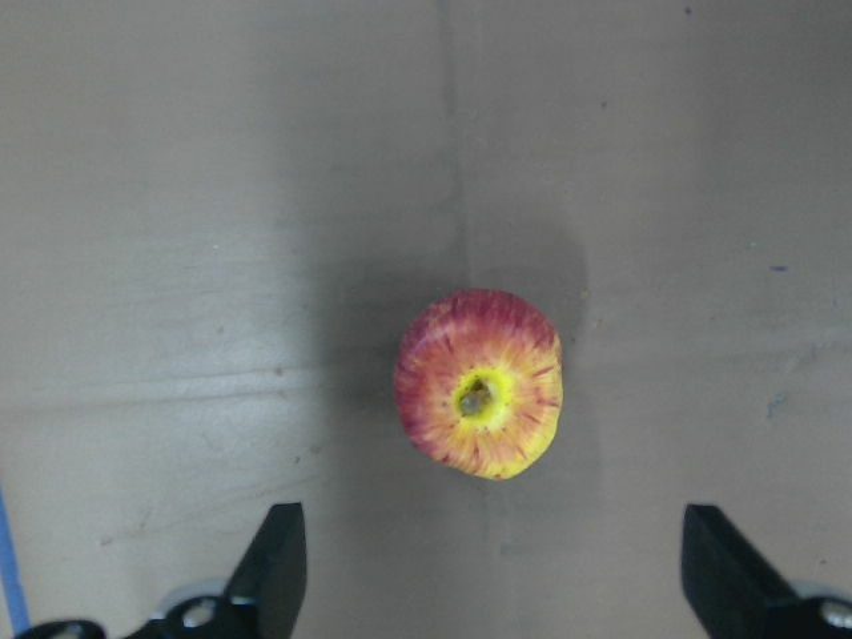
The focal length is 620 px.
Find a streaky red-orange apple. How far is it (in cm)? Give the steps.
Pixel: (477, 373)
Edges: (459, 468), (501, 292)
Size in the image = sqrt((501 - 459)^2 + (468 - 292)^2) = 181 px
Real size ≈ 6.4 cm
Distance from the camera = focal length * real size / size in the image = 620 * 6.4 / 181 = 21.9 cm
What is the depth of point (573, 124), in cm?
25.8
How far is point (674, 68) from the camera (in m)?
0.254
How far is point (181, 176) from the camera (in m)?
0.264
